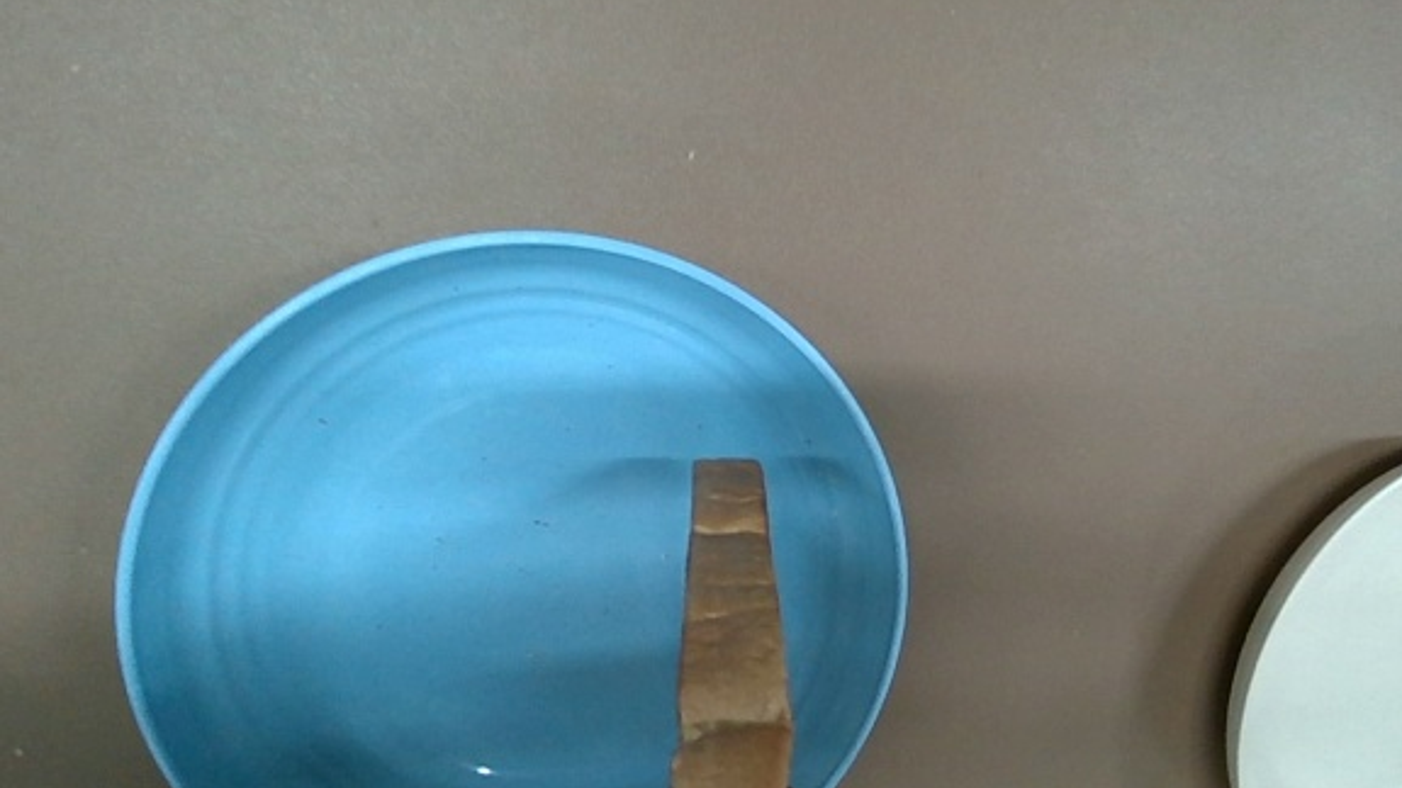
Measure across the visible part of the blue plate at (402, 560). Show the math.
Physical size ≈ 19.1 cm
Opposite edges: (145, 731), (863, 416)
Size in the image = √((863 - 145)² + (731 - 416)²) = 784 px
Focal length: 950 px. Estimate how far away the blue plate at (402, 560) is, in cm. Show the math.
Distance = focal length · physical size / size in the image = 950 · 19.1 / 784 = 23.1 cm
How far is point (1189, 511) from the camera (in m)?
0.326
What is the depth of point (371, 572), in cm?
24.3
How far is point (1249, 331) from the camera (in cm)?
31.5
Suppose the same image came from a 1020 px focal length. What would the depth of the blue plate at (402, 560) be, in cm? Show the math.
Distance = focal length · physical size / size in the image = 1020 · 19.1 / 784 = 24.8 cm
